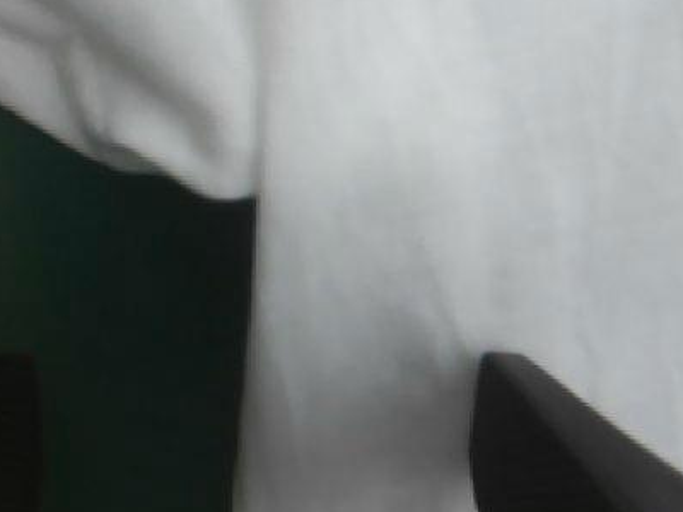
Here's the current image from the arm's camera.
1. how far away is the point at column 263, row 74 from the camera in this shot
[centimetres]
12.1 centimetres
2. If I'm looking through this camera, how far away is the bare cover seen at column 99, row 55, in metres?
0.119 metres
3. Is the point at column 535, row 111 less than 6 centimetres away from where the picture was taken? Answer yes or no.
no
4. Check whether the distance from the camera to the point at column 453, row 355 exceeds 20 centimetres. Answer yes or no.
no
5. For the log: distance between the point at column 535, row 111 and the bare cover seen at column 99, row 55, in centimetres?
6.6 centimetres
